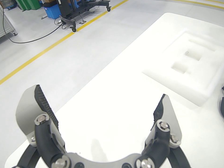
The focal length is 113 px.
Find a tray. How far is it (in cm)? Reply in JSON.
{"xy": [197, 88], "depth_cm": 29.3}
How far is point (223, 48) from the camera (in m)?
0.38
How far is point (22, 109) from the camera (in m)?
0.09
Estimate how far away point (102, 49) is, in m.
1.56
